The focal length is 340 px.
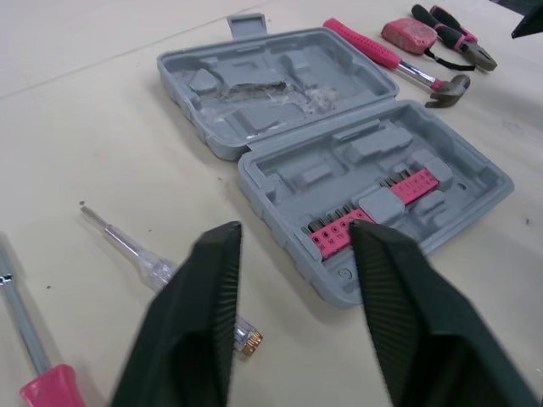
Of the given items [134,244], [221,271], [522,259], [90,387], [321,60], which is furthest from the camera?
[321,60]

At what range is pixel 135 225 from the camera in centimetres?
20.2

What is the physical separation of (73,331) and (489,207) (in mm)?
275

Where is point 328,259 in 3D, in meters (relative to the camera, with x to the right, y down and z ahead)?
(0.037, 0.034, 0.202)

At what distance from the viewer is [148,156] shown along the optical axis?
23.7 centimetres

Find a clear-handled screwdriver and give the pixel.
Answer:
(160, 271)

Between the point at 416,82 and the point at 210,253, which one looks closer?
the point at 210,253

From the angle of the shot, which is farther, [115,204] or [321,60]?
[321,60]

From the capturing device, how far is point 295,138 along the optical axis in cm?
24.8

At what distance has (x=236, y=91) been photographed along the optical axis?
289 mm

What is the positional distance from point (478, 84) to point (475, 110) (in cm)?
6.6

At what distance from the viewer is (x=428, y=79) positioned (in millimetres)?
361

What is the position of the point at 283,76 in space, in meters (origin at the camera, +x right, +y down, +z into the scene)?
(0.015, -0.121, 0.318)

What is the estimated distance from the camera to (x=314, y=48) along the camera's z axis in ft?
1.17

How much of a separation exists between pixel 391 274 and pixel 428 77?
36.2 centimetres

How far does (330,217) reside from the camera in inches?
8.57

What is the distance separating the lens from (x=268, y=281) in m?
0.19
